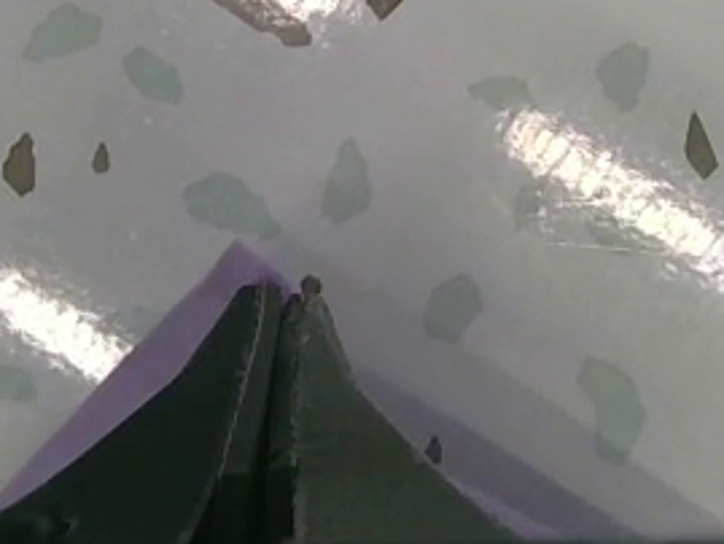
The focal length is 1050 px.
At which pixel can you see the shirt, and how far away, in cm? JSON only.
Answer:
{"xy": [526, 461], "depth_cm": 18.5}

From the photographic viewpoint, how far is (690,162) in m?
0.173

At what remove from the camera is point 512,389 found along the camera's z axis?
182 mm

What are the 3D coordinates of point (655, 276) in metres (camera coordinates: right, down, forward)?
(0.049, 0.000, 0.177)

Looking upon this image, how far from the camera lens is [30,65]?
0.578 feet

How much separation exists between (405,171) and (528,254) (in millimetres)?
25

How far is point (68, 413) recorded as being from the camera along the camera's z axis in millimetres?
187

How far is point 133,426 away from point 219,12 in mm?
96

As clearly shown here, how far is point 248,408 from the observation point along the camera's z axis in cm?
10.1

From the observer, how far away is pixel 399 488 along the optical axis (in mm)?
83

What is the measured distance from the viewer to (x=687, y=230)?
6.91 inches

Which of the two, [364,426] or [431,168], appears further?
[431,168]

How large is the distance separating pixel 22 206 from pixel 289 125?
49 mm

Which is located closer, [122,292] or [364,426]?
[364,426]

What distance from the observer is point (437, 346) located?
18.2 centimetres

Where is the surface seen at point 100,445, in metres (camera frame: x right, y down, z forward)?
(-0.023, 0.015, 0.092)

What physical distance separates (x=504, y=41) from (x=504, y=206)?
0.090ft
